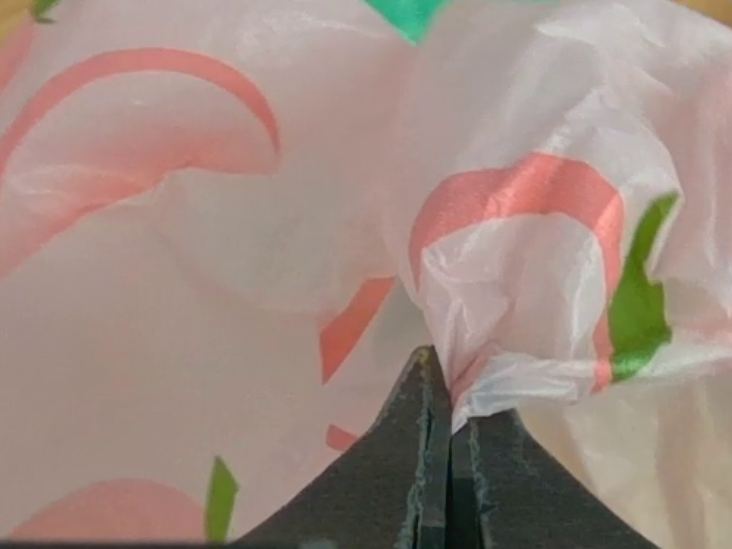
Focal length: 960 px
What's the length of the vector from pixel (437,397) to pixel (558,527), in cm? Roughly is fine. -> 4cm
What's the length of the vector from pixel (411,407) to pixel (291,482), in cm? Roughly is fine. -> 5cm
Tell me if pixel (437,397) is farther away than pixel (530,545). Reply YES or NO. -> YES
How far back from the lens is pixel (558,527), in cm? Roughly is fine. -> 8cm
